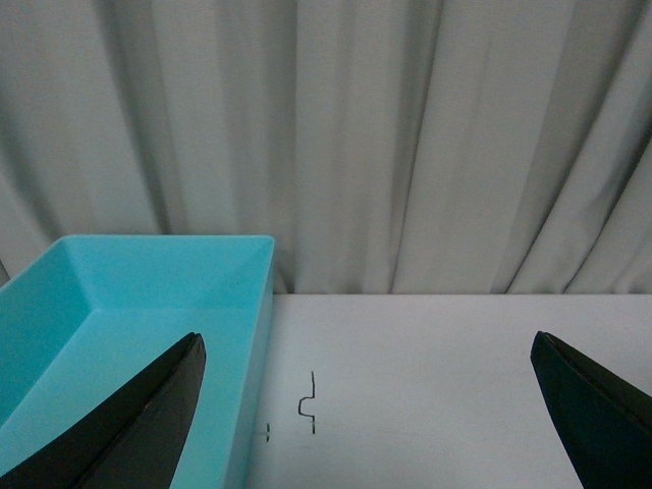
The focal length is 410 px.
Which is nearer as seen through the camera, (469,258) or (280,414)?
(280,414)

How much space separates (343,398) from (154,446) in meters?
0.341

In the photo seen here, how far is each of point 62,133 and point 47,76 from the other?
5.5cm

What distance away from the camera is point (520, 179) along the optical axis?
0.430 meters

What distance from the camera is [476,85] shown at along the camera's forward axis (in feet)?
1.220

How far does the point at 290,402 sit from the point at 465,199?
0.919 feet

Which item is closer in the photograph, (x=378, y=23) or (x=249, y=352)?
(x=249, y=352)

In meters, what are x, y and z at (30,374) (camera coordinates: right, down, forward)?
(-0.290, 0.122, 0.395)

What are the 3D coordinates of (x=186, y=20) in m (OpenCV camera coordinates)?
(-0.120, -0.198, 0.348)

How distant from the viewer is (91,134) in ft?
1.308

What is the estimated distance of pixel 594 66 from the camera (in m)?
0.389

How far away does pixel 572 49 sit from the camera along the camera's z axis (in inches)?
14.78

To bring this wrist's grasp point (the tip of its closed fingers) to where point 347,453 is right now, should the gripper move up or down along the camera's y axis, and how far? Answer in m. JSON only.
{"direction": "down", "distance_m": 0.154}

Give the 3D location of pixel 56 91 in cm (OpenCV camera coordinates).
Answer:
(-25.3, -15.0, 37.9)

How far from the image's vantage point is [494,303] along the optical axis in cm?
52.3

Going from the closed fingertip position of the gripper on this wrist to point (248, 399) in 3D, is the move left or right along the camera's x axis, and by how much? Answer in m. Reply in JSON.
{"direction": "left", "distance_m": 0.067}

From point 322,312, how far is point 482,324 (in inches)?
7.63

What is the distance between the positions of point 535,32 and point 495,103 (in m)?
0.064

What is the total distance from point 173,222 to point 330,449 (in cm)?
30.4

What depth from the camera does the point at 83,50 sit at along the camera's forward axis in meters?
0.354

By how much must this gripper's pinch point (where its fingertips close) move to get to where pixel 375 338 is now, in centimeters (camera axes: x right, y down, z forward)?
(4.8, 8.0, 36.3)

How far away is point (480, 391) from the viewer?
16.05 inches

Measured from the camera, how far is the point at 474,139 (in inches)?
15.83

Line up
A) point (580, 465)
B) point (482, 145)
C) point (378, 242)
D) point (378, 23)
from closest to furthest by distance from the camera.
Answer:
point (580, 465), point (378, 23), point (482, 145), point (378, 242)

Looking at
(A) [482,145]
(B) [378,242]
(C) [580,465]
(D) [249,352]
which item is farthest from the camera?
(B) [378,242]

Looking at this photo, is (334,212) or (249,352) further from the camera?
(334,212)

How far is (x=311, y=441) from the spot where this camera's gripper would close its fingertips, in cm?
29.5
